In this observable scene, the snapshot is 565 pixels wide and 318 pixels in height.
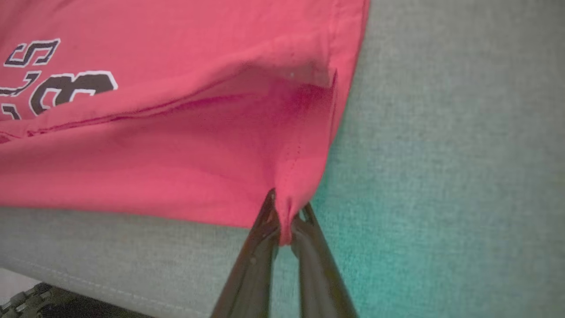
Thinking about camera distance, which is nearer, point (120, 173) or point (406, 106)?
point (406, 106)

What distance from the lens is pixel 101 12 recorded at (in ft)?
0.523

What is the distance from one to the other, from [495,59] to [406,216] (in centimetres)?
9.6

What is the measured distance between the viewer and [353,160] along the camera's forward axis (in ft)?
0.391

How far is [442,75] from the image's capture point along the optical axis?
0.369ft

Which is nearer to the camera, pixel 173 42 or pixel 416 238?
pixel 416 238

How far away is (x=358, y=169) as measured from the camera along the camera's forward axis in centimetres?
11.8

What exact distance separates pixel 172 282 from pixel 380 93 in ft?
0.539

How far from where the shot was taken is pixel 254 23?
140mm

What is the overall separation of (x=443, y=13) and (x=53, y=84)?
26.2 cm

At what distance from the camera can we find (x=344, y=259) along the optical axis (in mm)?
116

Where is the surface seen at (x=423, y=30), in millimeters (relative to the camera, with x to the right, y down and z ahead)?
(77, -80, 116)

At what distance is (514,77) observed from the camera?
0.106 metres

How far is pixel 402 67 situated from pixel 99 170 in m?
0.195

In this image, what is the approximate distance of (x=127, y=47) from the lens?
0.152 m

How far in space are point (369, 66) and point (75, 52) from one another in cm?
21.2

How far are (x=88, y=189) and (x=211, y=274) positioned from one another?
0.096m

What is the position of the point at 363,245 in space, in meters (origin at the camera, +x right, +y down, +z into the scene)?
(0.043, 0.036, 0.115)

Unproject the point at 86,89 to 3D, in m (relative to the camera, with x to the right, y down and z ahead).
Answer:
(-0.138, -0.061, 0.147)

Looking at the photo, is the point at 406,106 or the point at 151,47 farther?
the point at 151,47

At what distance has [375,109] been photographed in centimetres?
12.0
